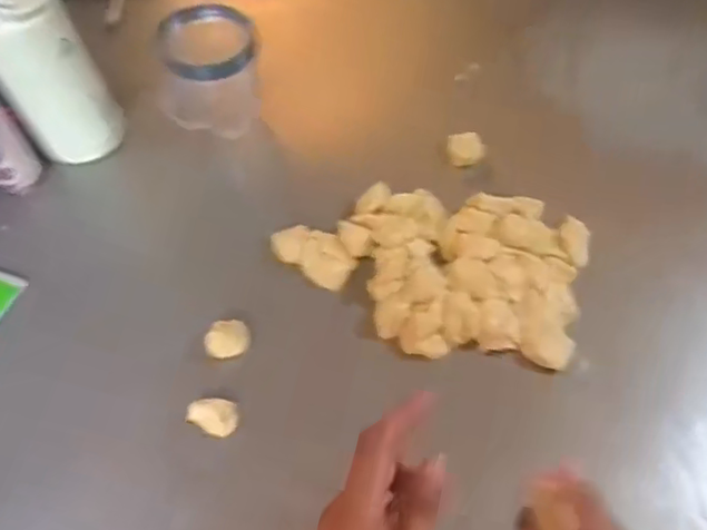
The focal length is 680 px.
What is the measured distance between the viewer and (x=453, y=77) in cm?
95.5

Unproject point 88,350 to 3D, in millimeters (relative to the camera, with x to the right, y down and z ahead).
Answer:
(-310, 102, 872)

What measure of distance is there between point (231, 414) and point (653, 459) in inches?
16.10

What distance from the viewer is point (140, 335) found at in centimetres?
90.8

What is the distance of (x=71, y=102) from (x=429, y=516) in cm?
60.9

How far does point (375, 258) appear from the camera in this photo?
73.8 cm

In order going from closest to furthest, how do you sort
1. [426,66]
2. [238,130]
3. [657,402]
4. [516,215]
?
[657,402] → [516,215] → [238,130] → [426,66]

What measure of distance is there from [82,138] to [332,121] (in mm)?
306

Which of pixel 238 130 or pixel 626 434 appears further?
pixel 238 130

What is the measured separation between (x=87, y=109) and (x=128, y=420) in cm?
37.5

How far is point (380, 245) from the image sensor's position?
74.1 centimetres

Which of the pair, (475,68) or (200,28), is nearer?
(200,28)

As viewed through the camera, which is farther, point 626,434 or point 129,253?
point 129,253

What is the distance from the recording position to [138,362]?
907 millimetres

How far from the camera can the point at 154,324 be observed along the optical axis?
3.009 feet

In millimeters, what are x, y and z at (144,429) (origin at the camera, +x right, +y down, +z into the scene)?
(-258, 208, 907)

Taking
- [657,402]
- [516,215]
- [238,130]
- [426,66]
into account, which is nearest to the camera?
[657,402]

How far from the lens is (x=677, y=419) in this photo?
638mm

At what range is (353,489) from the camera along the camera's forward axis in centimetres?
38.8

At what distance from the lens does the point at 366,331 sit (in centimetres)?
72.1

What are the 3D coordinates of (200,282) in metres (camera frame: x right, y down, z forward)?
(-0.195, 0.023, 0.938)

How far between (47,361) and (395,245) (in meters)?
0.426

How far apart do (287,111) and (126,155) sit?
8.39 inches
